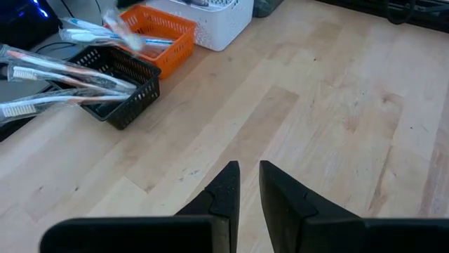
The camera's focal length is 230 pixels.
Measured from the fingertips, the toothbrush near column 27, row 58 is 403 millimeters away.
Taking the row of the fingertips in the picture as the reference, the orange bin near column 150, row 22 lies above it.
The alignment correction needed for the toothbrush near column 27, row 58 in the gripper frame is 310 millimeters left and 39 millimeters up.
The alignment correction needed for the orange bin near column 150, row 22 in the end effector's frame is 163 millimeters left and 101 millimeters up.
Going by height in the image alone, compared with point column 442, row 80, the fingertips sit lower.
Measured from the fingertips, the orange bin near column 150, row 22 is 443 millimeters away.
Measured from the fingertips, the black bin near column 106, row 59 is 400 millimeters away.
